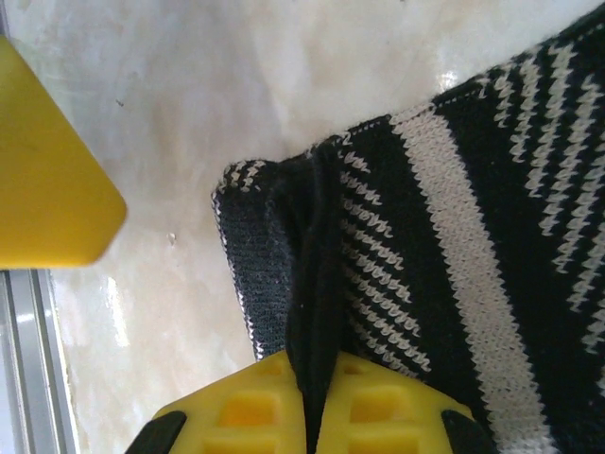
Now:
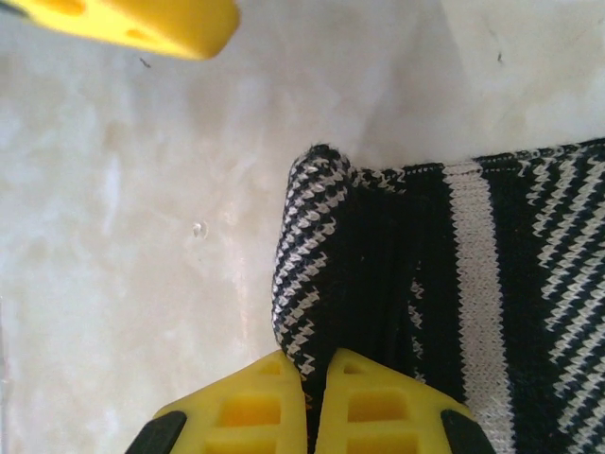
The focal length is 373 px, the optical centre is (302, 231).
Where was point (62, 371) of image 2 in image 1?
[102, 374]
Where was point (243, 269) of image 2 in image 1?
[209, 267]
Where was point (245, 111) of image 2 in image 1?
[192, 123]
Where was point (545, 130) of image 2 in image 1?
[462, 59]
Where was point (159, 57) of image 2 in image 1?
[128, 95]
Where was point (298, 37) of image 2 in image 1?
[223, 41]
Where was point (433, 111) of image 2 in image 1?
[345, 74]
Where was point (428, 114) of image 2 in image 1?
[341, 79]
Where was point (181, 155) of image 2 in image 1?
[153, 176]
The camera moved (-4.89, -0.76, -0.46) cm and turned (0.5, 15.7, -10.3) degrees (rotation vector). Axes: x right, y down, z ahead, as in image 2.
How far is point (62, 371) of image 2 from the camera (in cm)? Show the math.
In image 1: (102, 374)
Lens distortion: small
Corrected for the turn = (102, 374) rotated by (-0.5, -15.7, 10.3) degrees = (-89, 354)
Shift in x = -89 - 62 = -151 px
Pixels from centre = -89 - 302 = -391 px
Depth = (focal length · move right - pixels from centre · move ahead) / shift = (373 · (-4.89) - (-391) · (-0.46)) / (-151) = (-1823.97 - 179.86) / (-151) = -2003.83 / (-151) = 13.3 cm
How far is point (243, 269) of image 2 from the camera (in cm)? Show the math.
In image 1: (209, 267)
Lens distortion: small
Corrected for the turn = (209, 267) rotated by (-0.5, -15.7, 10.3) degrees = (84, 246)
Shift in x = 84 - 243 = -159 px
Pixels from centre = 84 - 302 = -218 px
Depth = (focal length · move right - pixels from centre · move ahead) / shift = (373 · (-4.89) - (-218) · (-0.46)) / (-159) = (-1823.97 - 100.28) / (-159) = -1924.25 / (-159) = 12.1 cm
